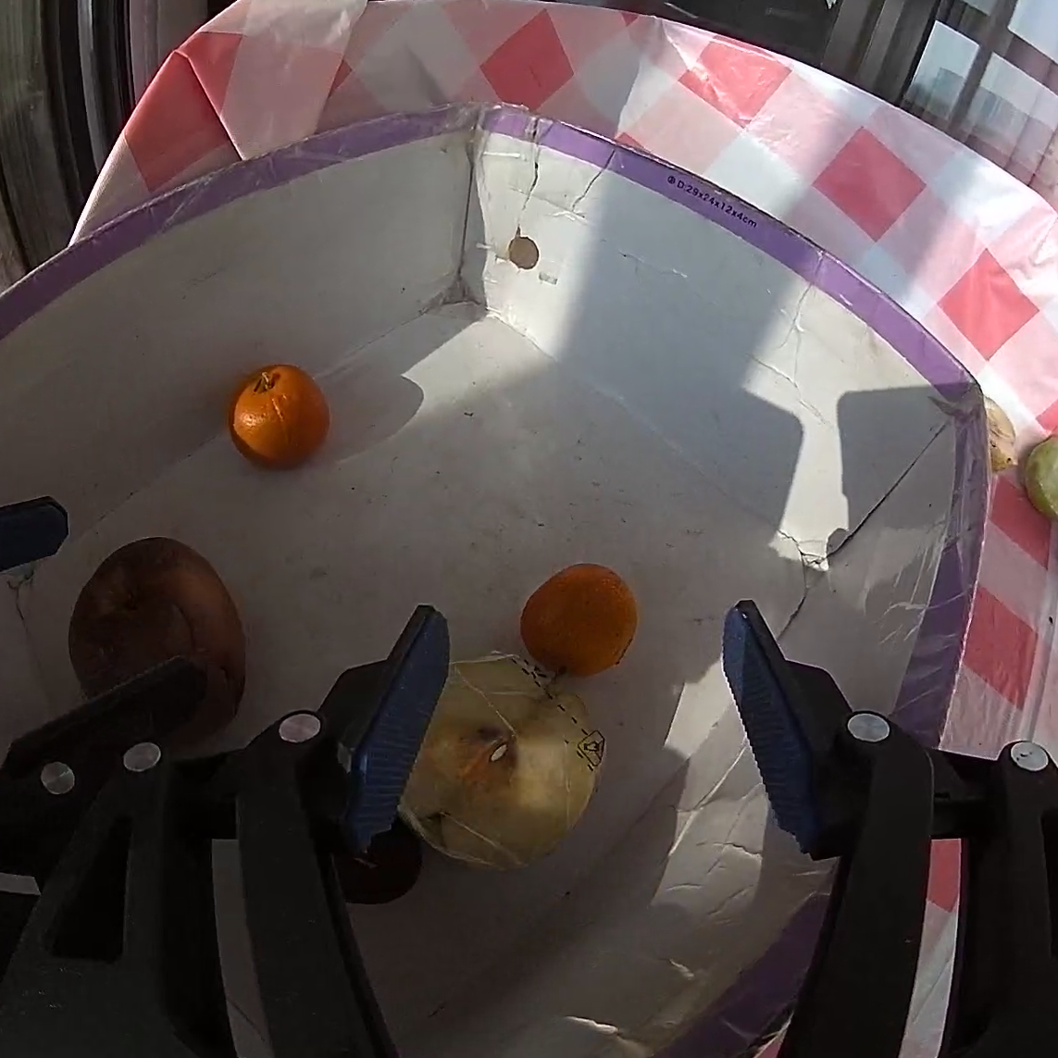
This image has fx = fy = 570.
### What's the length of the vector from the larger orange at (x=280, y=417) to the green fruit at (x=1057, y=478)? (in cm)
Looks like 43.9 centimetres.

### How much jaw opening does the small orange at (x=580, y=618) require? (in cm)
Approximately 3.8 centimetres.

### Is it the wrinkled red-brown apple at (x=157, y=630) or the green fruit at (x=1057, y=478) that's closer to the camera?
the wrinkled red-brown apple

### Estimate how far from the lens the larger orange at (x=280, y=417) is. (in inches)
Close to 7.8 inches.

